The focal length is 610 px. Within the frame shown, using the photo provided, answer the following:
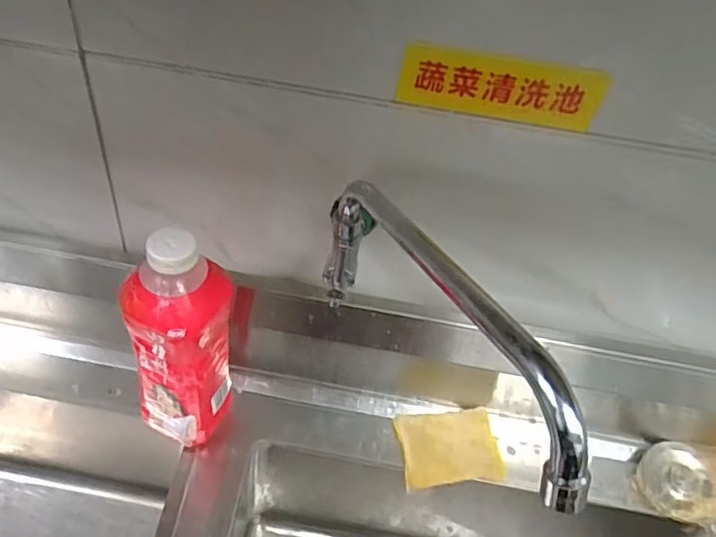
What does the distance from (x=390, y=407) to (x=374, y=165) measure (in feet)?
0.962

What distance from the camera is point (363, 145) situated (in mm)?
540

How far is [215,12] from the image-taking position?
0.490 metres

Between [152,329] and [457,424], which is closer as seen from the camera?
[152,329]

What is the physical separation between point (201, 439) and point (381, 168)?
327 millimetres

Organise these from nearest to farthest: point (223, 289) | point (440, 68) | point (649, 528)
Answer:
point (440, 68)
point (223, 289)
point (649, 528)

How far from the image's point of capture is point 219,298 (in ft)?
1.696

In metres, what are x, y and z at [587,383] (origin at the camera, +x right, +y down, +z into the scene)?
(0.271, 0.136, 0.743)

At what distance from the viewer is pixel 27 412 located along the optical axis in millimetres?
848

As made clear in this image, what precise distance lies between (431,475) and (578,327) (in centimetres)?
21.8

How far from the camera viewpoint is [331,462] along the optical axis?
0.672m

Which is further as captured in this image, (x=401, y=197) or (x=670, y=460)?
(x=670, y=460)

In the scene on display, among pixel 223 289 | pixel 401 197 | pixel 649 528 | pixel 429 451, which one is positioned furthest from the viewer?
pixel 649 528

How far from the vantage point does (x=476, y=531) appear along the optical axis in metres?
0.807

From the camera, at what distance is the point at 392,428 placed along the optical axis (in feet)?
2.239

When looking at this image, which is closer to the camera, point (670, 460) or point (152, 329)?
point (152, 329)

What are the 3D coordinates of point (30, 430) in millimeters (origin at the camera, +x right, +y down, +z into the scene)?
(-467, 232, 848)

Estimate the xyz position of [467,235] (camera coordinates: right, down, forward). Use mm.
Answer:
(106, -32, 602)

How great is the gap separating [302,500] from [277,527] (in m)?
0.086

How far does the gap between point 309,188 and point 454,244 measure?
6.08 inches

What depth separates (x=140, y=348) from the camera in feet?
1.746

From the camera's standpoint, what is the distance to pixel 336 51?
53.9cm

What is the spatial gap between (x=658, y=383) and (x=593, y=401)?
76mm
